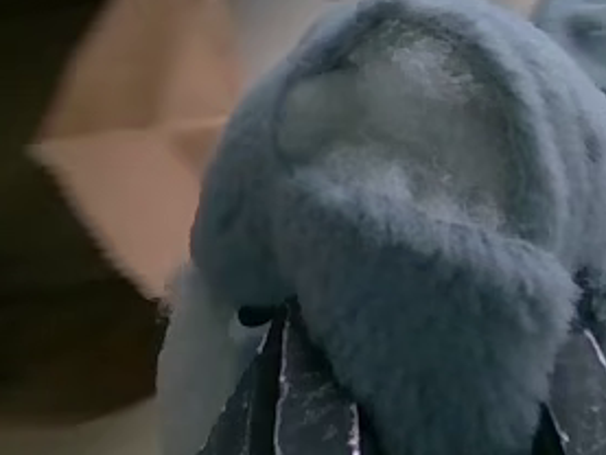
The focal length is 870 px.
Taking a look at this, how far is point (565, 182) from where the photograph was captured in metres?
0.081

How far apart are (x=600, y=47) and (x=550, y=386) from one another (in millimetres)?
327

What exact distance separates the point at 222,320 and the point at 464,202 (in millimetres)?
40

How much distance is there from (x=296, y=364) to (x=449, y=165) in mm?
23

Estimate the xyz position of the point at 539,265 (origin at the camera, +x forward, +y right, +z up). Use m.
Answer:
(0.071, 0.020, -0.003)

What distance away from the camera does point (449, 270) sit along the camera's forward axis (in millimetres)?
68

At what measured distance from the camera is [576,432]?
0.212 ft

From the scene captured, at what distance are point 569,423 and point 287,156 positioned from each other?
4.0cm

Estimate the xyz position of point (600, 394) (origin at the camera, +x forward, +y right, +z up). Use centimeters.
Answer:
(6.8, 2.4, -1.4)

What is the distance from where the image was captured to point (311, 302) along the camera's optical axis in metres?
0.077

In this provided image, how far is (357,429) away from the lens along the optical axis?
0.215ft

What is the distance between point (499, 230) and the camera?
74mm

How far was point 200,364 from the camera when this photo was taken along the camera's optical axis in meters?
0.110

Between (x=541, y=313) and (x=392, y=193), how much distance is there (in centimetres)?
1.7

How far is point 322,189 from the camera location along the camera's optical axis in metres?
0.080

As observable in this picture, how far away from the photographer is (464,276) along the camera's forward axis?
0.068m

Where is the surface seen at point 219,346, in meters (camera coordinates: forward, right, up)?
(0.106, -0.010, -0.015)

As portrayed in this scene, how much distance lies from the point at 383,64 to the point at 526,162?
0.063 feet
